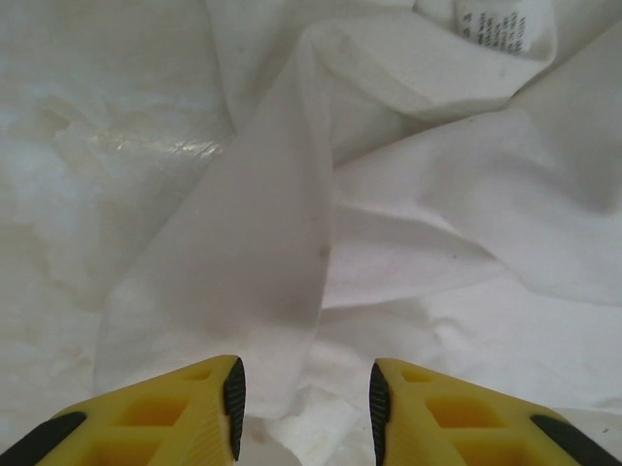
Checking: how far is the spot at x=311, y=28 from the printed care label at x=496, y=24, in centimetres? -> about 7.2 cm
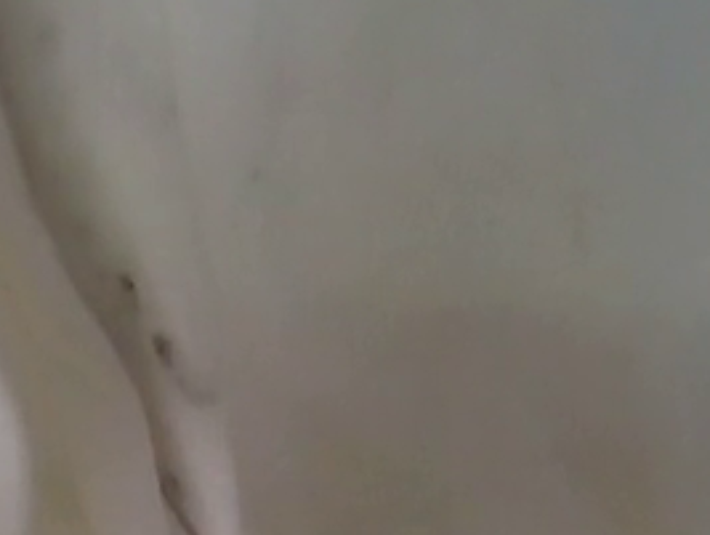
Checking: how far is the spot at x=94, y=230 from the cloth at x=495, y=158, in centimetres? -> about 3.6 cm
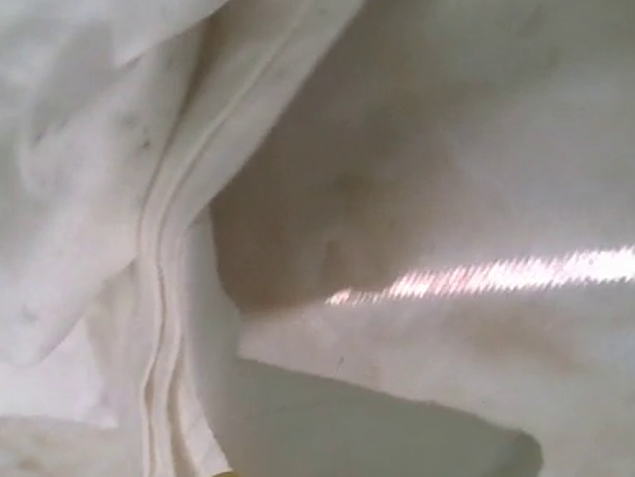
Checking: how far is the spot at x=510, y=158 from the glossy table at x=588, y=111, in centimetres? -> about 1.6 cm
